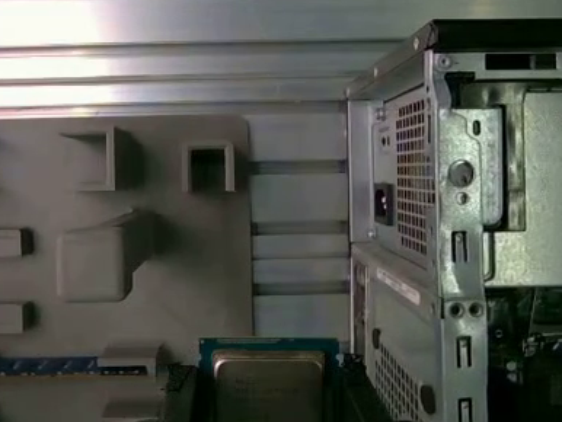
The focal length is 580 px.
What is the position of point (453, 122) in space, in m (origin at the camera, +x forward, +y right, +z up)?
(0.214, 0.063, 0.032)

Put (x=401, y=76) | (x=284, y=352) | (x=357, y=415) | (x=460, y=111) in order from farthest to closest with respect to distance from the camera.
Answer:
(x=401, y=76) → (x=460, y=111) → (x=284, y=352) → (x=357, y=415)

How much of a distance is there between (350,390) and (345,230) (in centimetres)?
25.0

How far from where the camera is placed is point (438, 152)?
21.5cm

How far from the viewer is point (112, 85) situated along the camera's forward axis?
371 millimetres

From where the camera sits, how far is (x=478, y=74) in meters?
0.218

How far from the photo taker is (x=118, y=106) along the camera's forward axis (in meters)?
0.373

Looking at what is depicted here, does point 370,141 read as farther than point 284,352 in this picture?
Yes

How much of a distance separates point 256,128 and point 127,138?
85mm

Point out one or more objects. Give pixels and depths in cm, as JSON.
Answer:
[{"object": "cpu", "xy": [268, 409], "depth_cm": 15.4}]

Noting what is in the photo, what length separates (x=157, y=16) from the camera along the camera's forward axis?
37.0 cm

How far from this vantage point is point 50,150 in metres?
0.363

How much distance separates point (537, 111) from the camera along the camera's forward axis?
22.9 centimetres

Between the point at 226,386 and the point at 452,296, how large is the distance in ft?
0.331

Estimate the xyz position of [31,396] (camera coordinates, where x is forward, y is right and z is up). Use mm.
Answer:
(371, -162, -121)

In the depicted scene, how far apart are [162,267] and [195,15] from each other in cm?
16.8

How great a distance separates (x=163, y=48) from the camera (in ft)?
1.221

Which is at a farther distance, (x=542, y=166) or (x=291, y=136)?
(x=291, y=136)
